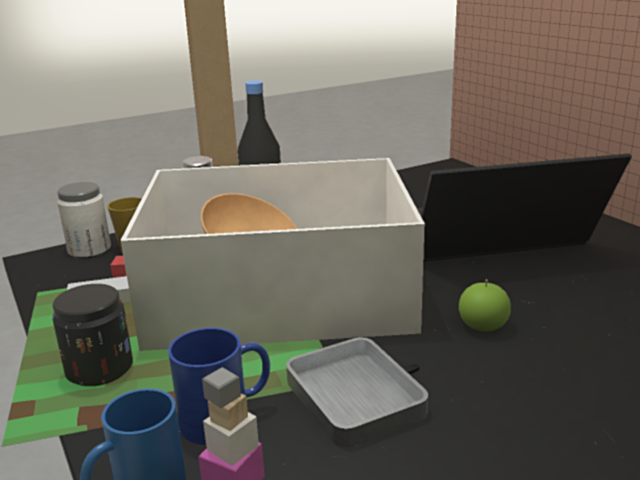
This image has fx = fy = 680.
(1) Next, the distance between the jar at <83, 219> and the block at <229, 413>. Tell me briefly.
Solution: My estimate is 0.72 m.
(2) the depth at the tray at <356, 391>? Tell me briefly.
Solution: 0.85 m, roughly.
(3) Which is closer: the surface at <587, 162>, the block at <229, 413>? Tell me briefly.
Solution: Closer: the block at <229, 413>
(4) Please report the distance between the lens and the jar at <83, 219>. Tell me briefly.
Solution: About 1.21 m.
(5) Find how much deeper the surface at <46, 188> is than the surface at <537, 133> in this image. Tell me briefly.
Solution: About 2.33 m further away.
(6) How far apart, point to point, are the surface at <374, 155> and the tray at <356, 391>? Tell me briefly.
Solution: Looks like 3.39 m.
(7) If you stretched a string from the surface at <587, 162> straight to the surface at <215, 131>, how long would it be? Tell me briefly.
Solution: Roughly 2.99 m.
